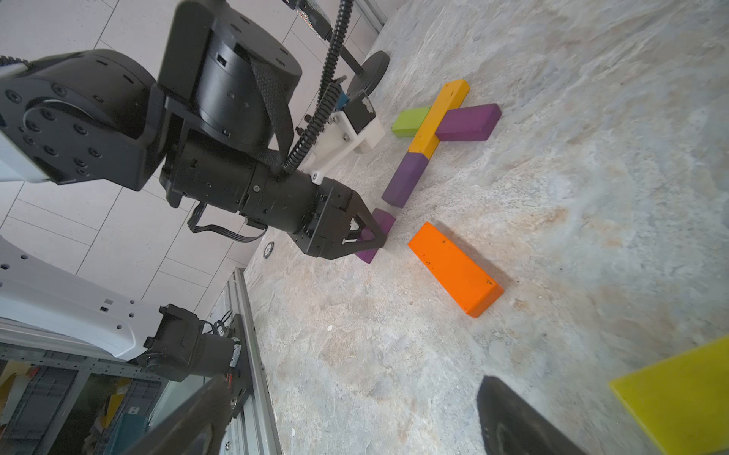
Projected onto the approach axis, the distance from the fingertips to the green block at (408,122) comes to thirty-one centimetres.
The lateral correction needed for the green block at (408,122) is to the right.
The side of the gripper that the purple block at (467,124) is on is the right.
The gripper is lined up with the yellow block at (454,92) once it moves eleven centimetres to the right and ten centimetres up.
